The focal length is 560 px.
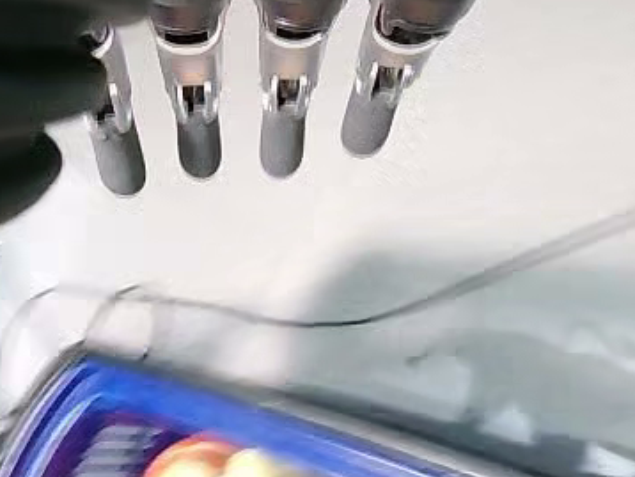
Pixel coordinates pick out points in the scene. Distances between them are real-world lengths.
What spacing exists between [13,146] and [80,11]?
0.049ft

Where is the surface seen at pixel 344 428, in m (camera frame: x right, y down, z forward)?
(0.016, 0.113, 0.332)

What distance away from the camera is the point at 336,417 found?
1.130 feet

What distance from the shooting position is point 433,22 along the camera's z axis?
0.11 metres

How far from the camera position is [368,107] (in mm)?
169

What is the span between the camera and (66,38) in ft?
0.19

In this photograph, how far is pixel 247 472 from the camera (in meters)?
0.36

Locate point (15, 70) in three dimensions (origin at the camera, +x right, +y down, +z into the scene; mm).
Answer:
(-28, -15, 50)

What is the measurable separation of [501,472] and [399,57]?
23.8 cm

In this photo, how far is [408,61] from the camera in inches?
5.70

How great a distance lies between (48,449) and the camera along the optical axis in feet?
1.25

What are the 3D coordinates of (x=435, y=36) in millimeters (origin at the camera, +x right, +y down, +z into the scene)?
(24, -43, 133)

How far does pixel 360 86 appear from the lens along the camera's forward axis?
0.16 meters

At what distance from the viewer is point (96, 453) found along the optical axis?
1.345ft
